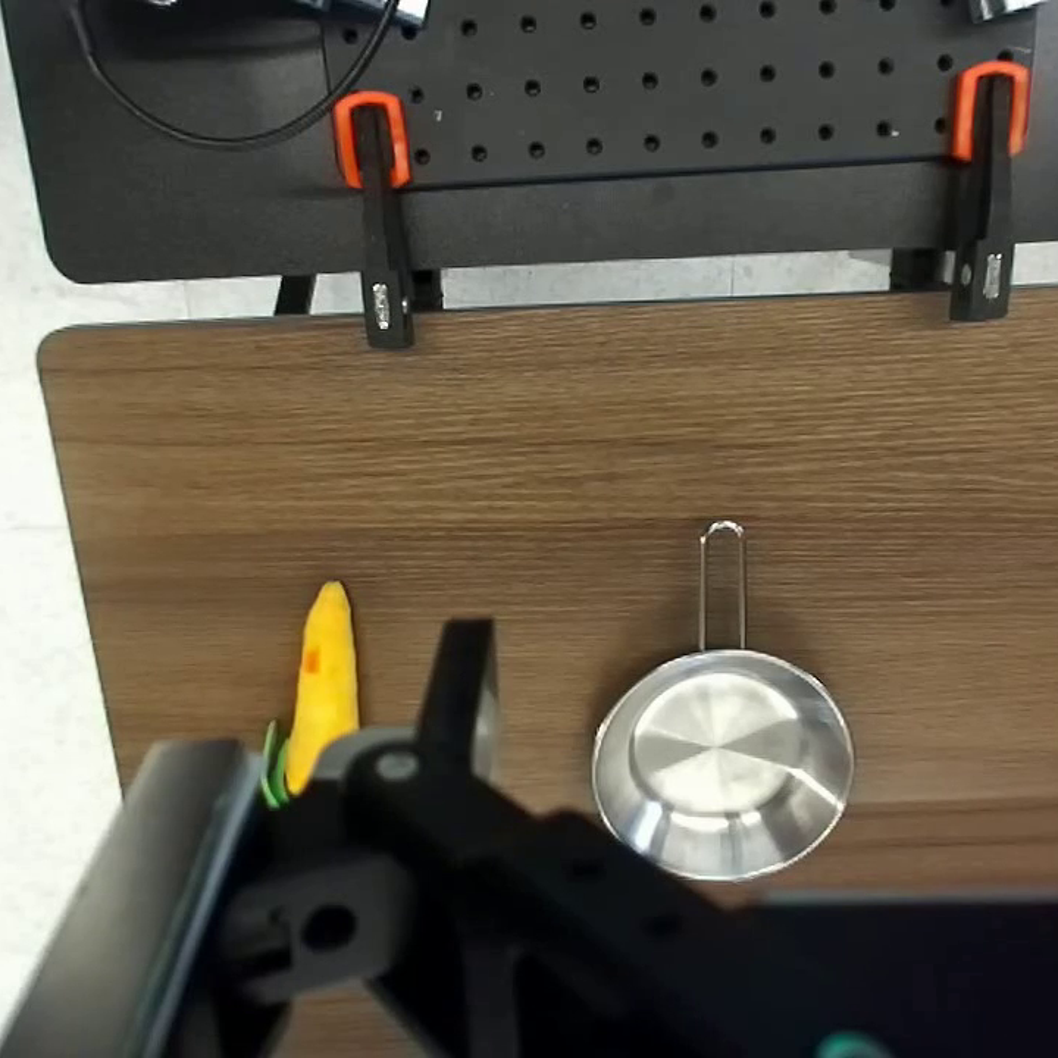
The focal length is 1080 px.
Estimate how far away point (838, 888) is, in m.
0.615
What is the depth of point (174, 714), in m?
0.582
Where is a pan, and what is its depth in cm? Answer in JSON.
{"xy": [722, 758], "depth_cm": 58.1}
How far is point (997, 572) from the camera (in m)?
0.550
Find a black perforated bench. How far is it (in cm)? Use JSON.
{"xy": [664, 90], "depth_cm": 45.5}
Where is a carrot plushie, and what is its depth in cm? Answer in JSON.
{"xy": [325, 684], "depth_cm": 52.0}
